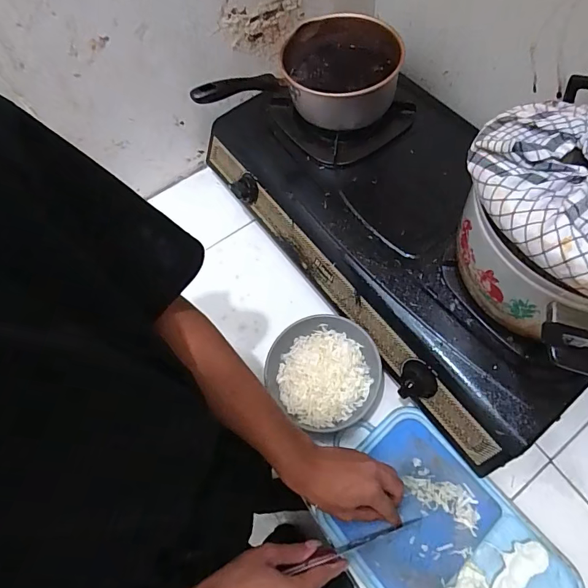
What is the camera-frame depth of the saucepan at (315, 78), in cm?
63.7
